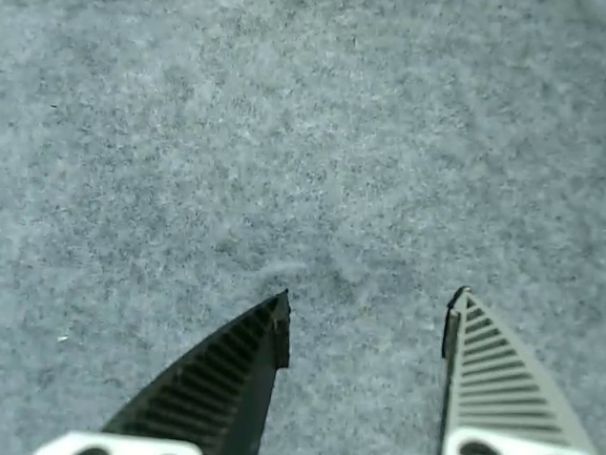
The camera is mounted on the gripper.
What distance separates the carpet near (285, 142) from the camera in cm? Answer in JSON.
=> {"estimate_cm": 15.2}
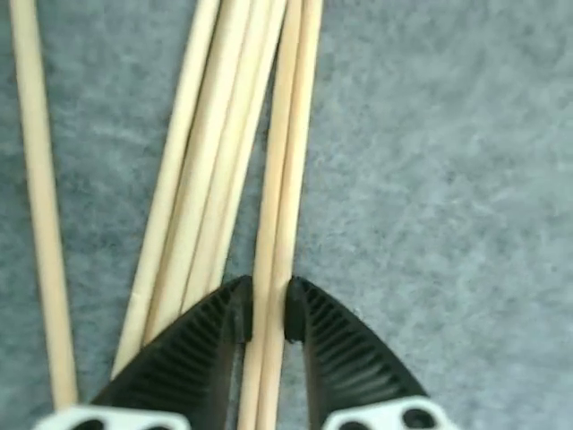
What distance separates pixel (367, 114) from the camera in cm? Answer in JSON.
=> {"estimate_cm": 12.1}
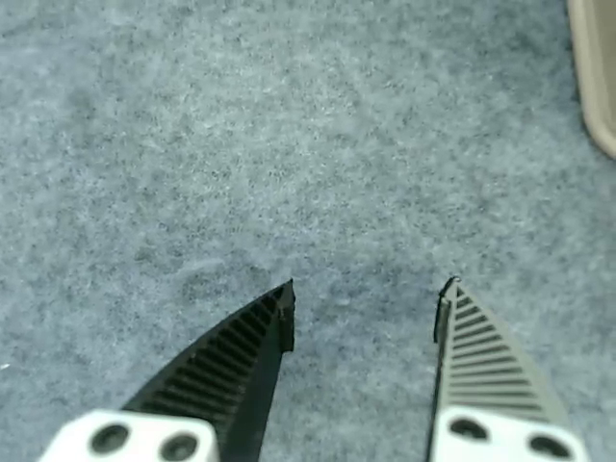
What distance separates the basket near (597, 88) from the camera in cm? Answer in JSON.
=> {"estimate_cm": 12.4}
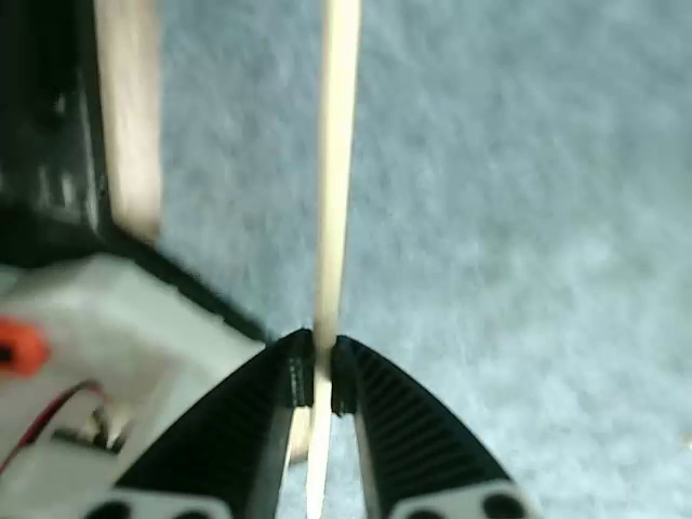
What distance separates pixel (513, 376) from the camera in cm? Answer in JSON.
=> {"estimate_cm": 16.3}
